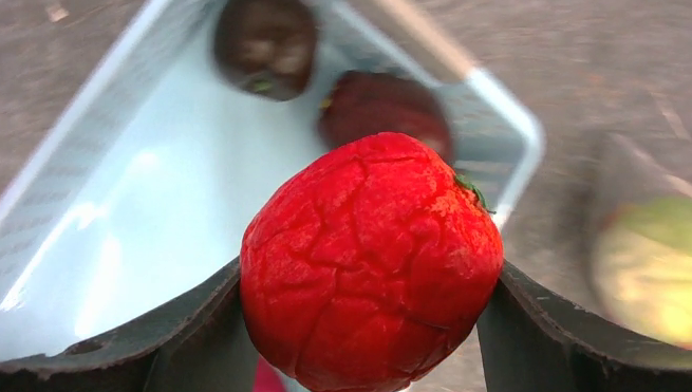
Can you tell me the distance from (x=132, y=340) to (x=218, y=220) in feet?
0.72

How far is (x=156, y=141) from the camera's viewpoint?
0.917 ft

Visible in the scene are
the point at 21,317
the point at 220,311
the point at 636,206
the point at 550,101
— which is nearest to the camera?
the point at 220,311

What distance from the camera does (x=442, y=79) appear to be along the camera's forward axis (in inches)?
10.58

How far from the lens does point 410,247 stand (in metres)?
0.09

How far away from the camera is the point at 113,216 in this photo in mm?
275

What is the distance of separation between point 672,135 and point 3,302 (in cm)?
54.1

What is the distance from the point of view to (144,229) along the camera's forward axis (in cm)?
28.1

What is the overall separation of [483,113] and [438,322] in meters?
0.20

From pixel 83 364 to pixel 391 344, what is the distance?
0.06 meters

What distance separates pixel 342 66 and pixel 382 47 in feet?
0.15

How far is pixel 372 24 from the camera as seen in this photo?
0.26 m

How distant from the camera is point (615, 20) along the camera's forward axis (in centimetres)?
38.7

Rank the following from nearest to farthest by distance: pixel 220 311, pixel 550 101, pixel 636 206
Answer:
pixel 220 311, pixel 636 206, pixel 550 101

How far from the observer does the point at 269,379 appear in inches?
10.84

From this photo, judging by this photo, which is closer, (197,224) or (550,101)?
(197,224)

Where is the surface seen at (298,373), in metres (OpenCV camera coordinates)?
(-0.011, 0.040, 0.103)

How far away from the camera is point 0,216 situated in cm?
18.9

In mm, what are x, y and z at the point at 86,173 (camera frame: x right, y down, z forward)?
(-146, -12, 266)

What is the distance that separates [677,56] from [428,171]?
454 millimetres

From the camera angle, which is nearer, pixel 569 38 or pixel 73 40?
pixel 73 40

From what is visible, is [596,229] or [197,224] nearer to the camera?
[197,224]

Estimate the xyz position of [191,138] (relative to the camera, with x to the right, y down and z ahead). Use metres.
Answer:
(-0.093, -0.035, 0.285)
